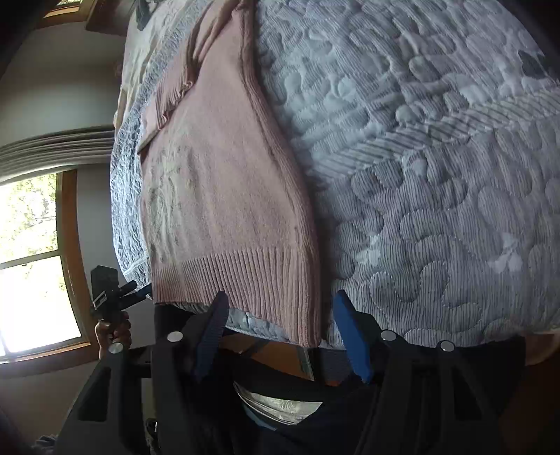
Q1. Is the sweater seen at (228,210) set back farther from the camera than the bedspread seen at (438,175)? True or false?
A1. true

Q2. Between the bedspread seen at (438,175) and the sweater seen at (228,210), what's the distance in cm?
A2. 18.7 centimetres

Q3. Tell me the distance from the viewpoint to the surface at (426,162). (in cm)
A3. 8.7 centimetres

Q4. Checking: how far is the surface at (431,237) from my camera right now in cm?
A4. 8.9 centimetres

Q5. Report the depth value at the surface at (385,225). (in cm)
A5. 11.1 centimetres

